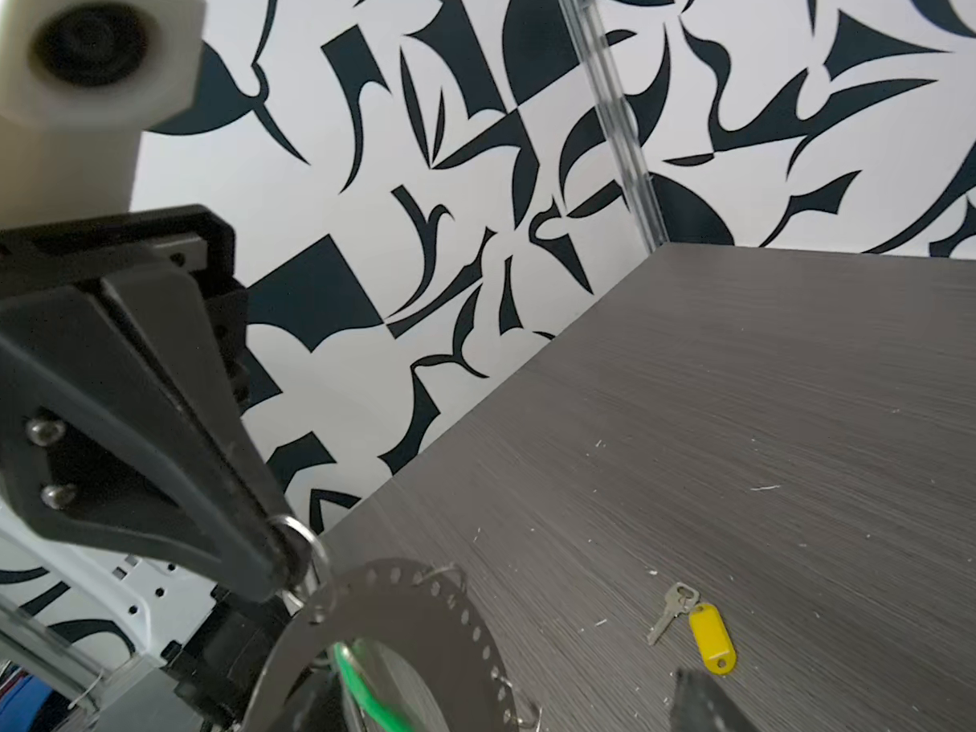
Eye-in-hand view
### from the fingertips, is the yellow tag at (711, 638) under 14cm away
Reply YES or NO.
NO

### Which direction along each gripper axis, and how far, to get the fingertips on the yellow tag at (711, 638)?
right 14.5cm, then down 23.1cm, then forward 20.1cm

